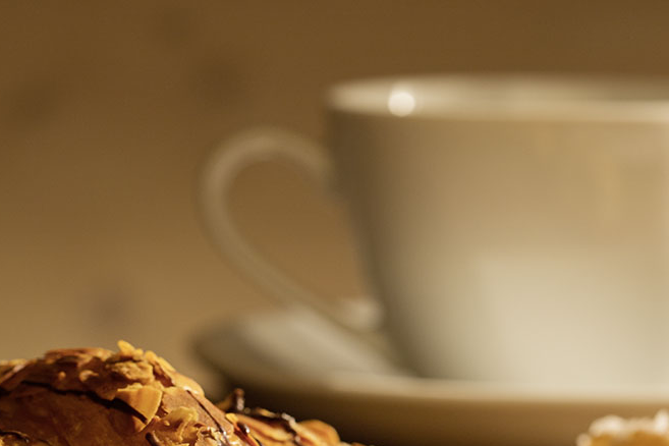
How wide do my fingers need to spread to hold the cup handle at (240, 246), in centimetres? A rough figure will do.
approx. 3 cm
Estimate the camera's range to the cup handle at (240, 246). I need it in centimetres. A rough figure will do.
approx. 52 cm
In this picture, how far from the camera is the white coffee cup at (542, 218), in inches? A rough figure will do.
approx. 18 in
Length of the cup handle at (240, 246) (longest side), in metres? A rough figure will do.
approx. 0.06 m
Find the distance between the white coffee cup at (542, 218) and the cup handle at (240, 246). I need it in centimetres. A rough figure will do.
approx. 9 cm
